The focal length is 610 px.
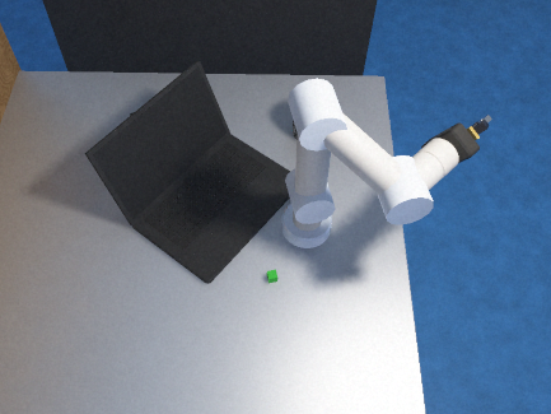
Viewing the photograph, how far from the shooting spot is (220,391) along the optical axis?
1053 millimetres

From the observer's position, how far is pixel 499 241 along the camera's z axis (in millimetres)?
2117

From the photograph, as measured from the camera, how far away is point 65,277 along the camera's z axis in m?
1.17

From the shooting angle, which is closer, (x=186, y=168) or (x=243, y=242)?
(x=243, y=242)

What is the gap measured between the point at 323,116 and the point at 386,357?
0.46m

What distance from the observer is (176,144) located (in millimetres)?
1248

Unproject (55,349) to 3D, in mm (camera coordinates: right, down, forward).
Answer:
(-399, 258, 1086)

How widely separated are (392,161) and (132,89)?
29.42 inches

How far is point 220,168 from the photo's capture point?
1302 mm

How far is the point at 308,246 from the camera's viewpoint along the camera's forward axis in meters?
1.20

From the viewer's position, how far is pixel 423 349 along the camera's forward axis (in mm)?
1898

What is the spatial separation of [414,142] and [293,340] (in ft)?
4.70

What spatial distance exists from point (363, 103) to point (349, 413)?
28.14 inches

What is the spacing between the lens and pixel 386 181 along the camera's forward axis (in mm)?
950

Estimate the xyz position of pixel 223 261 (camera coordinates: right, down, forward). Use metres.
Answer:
(-0.102, 0.107, 1.179)

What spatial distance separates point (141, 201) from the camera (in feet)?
4.01

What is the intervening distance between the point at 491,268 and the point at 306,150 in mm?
1297

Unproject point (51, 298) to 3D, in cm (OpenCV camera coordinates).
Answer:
(-42.7, 17.5, 114.1)

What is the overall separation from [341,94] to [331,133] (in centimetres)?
53.9
